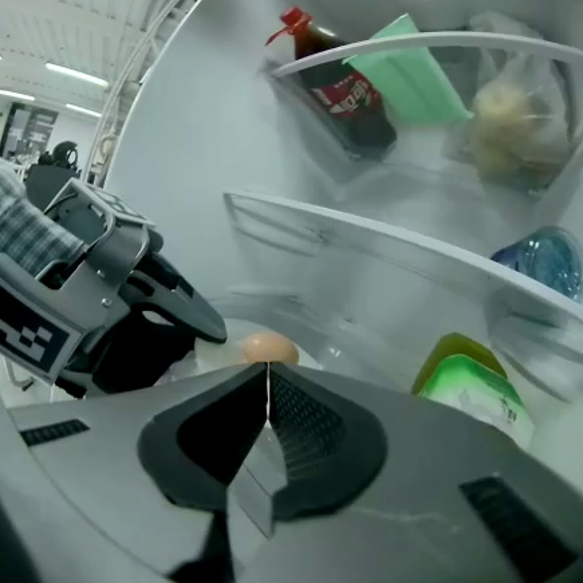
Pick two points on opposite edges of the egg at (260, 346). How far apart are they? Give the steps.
Actual size ≈ 5.7 cm
Endpoints: (240, 346), (296, 348)
Apparent size = √((296 - 240)² + (348 - 346)²) = 56 px
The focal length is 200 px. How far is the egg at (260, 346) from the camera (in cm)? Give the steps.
Depth = focal length × actual size / apparent size = 200 × 5.7 / 56 = 20.4 cm
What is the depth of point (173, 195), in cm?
23.1
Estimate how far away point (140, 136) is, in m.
0.178
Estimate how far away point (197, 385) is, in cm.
7.8
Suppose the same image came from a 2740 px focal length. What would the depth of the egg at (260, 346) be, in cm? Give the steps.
Depth = focal length × actual size / apparent size = 2740 × 5.7 / 56 = 278.9 cm
